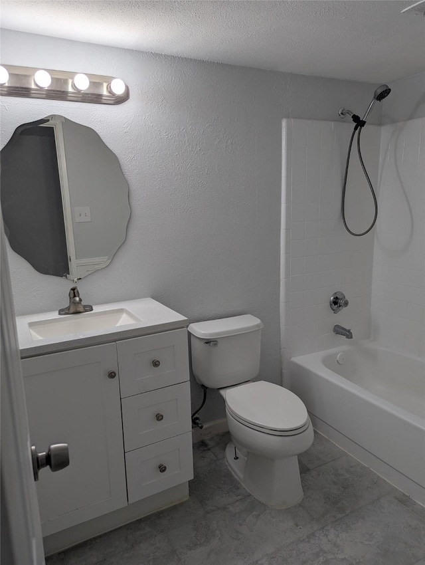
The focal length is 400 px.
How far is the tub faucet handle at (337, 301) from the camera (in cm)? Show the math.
Endpoints: (330, 309), (347, 298)
Physical span ≈ 13.3 cm
Span in pixels = √((347 − 330)² + (309 − 298)²) = 20 px
Depth = focal length × physical span ÷ span in pixels = 400 × 13.3 ÷ 20 = 266.0 cm
